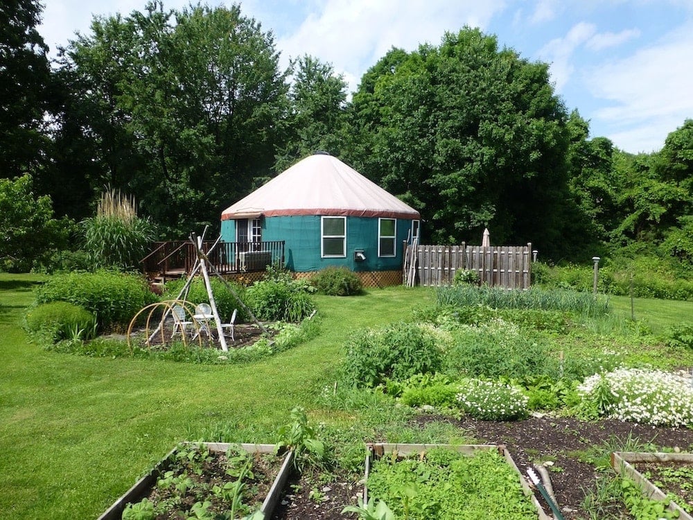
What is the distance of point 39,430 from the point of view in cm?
427

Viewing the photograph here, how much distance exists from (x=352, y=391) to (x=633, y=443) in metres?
2.46

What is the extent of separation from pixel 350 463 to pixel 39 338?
600 cm

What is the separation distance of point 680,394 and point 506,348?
66.9 inches

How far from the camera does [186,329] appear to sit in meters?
8.53

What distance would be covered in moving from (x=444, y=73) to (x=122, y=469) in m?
19.4

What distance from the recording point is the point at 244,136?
82.1 feet

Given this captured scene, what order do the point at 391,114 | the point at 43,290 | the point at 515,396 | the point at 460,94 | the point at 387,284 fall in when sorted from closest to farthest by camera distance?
the point at 515,396 → the point at 43,290 → the point at 387,284 → the point at 460,94 → the point at 391,114

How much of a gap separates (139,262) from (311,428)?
10.7 metres

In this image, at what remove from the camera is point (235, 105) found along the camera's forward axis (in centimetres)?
2600

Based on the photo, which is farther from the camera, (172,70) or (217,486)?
(172,70)

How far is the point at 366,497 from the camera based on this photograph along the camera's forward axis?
293 cm

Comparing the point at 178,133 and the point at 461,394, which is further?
the point at 178,133

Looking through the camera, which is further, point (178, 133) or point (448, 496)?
point (178, 133)

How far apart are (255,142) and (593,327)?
20802mm

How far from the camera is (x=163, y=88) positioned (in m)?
22.8

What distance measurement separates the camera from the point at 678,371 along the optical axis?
19.7 ft

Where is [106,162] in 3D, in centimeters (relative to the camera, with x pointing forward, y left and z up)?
(2353, 1152, 467)

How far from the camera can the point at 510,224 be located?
21297mm

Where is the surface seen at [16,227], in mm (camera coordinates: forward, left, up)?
(12102, 8128, 795)

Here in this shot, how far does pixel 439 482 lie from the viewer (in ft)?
10.1

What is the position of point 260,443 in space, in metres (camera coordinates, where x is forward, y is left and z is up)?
(3.75, 0.66, -1.40)

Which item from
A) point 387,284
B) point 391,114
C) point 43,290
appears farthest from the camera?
point 391,114
